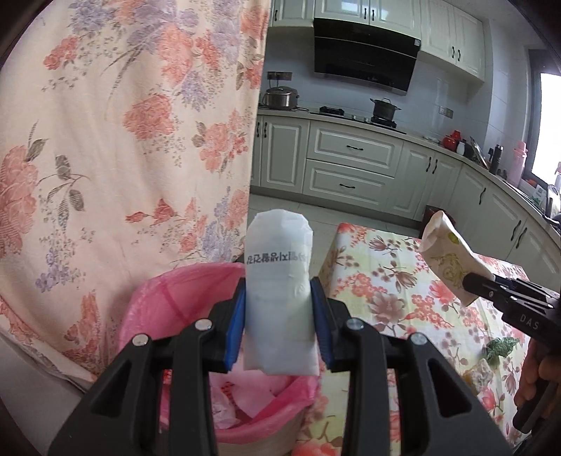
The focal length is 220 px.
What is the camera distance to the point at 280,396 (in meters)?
0.161

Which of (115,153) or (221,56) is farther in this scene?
(221,56)

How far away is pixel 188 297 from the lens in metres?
0.307

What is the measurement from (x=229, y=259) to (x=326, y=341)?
22.90 inches

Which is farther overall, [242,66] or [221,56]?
[242,66]

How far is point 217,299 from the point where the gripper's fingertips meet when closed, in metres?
0.231

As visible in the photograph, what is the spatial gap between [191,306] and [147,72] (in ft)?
1.189

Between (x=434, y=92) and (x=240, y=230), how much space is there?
227.8 centimetres

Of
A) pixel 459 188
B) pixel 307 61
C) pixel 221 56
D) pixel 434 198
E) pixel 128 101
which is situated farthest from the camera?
pixel 307 61

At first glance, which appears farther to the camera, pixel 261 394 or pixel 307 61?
pixel 307 61

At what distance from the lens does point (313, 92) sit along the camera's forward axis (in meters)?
1.789

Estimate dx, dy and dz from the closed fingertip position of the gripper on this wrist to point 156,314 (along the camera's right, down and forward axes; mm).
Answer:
(-178, 86, 129)

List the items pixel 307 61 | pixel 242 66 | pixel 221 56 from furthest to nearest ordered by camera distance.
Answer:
pixel 307 61 > pixel 242 66 > pixel 221 56

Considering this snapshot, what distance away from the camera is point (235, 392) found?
24.7 cm

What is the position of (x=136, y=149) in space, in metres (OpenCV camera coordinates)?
(-0.200, -0.115, 0.241)

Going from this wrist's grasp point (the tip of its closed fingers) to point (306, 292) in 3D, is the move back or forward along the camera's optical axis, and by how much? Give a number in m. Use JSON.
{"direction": "back", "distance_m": 0.024}

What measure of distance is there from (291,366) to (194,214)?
371mm

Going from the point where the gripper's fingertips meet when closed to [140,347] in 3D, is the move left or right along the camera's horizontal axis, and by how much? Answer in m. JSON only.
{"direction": "left", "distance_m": 0.053}

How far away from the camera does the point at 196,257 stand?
0.435 m

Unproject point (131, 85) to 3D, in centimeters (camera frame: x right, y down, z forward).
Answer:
(-19.5, -19.2, 18.5)

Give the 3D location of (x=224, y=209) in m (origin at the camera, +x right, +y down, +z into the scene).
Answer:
(-0.144, -0.058, 0.556)

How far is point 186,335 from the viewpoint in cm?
7.1

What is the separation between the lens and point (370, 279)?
1.296ft

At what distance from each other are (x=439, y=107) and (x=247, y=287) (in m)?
2.469

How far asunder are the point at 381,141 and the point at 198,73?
1503mm

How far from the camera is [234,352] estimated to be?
76mm

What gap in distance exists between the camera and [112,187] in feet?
0.722
